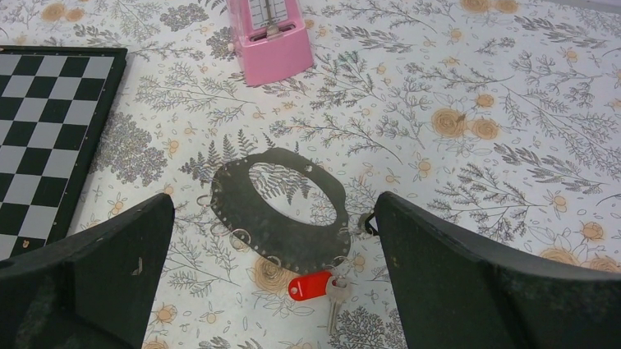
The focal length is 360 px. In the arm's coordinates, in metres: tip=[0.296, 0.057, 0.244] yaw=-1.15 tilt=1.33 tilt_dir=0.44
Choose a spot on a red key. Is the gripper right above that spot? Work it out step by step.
Red key: pixel (307, 287)
Spot straight below the gripper: (299, 274)
Gap right in the image ~ 0.007 m
Gap up in the image ~ -0.012 m
Image right, in the arm's axes = (cos(yaw), sin(yaw)) = (cos(-1.15), sin(-1.15)) = (0.408, -0.913)
Image up, in the arm's axes = (-sin(yaw), cos(yaw)) = (0.913, 0.408)
Move = gap right * image right + gap up * image up = 0.007 * (0.408, -0.913) + (-0.012) * (0.913, 0.408) = (-0.008, -0.011) m
Goal = tip + move = (0.296, 0.057) + (-0.008, -0.011) = (0.288, 0.046) m
Distance to move = sqrt((-0.008)**2 + (-0.011)**2) = 0.014 m
Lined up (within 0.02 m)? 0.014 < 0.02, so yes
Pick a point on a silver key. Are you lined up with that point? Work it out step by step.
Silver key: pixel (338, 291)
Spot straight below the gripper: (299, 274)
Gap right in the image ~ 0.038 m
Gap up in the image ~ -0.016 m
Image right, in the arm's axes = (cos(yaw), sin(yaw)) = (cos(-1.15), sin(-1.15)) = (0.408, -0.913)
Image up, in the arm's axes = (-sin(yaw), cos(yaw)) = (0.913, 0.408)
Move = gap right * image right + gap up * image up = 0.038 * (0.408, -0.913) + (-0.016) * (0.913, 0.408) = (0.001, -0.041) m
Goal = tip + move = (0.296, 0.057) + (0.001, -0.041) = (0.297, 0.016) m
Distance to move = sqrt(0.001**2 + (-0.041)**2) = 0.041 m
Lined up (within 0.02 m)? 0.041 >= 0.02, so no
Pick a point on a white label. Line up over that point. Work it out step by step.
White label: pixel (266, 6)
Spot straight below the gripper: (299, 274)
Gap right in the image ~ -0.024 m
Gap up in the image ~ 0.267 m
Image right, in the arm's axes = (cos(yaw), sin(yaw)) = (cos(-1.15), sin(-1.15)) = (0.408, -0.913)
Image up, in the arm's axes = (-sin(yaw), cos(yaw)) = (0.913, 0.408)
Move = gap right * image right + gap up * image up = -0.024 * (0.408, -0.913) + 0.267 * (0.913, 0.408) = (0.234, 0.131) m
Goal = tip + move = (0.296, 0.057) + (0.234, 0.131) = (0.530, 0.188) m
Distance to move = sqrt(0.234**2 + 0.131**2) = 0.268 m
Lined up before the move (within 0.02 m)? 0.268 >= 0.02, so no
